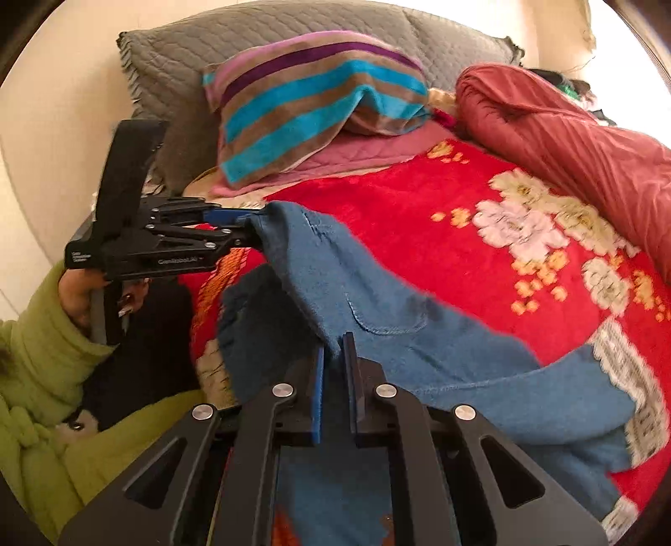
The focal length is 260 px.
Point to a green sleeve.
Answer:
(37,370)

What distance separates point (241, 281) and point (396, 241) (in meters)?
0.201

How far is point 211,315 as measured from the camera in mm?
270

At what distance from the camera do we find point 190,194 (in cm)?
57.0

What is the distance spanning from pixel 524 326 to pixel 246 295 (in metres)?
0.289

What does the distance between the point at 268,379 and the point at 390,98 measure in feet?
1.991

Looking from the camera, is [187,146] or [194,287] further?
[187,146]

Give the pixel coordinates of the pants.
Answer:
(377, 303)

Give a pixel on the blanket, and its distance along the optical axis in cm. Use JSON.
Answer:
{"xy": [419, 219], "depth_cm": 35.8}

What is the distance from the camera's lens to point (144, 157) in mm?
113

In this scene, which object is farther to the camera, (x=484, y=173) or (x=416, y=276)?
(x=484, y=173)

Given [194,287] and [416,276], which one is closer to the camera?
[416,276]

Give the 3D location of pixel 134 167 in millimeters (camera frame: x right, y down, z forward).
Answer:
(-122, -67, 112)

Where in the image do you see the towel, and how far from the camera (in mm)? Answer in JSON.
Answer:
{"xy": [310, 100], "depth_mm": 448}

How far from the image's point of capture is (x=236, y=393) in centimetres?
18.8

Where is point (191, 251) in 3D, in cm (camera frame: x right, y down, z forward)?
(-9.1, -1.6, 14.7)

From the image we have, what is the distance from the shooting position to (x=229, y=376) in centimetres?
20.1

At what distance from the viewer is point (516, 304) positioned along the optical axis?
22.7cm

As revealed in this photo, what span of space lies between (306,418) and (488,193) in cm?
47.9

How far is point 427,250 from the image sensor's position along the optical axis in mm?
307

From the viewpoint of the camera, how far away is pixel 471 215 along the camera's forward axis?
35.1 cm
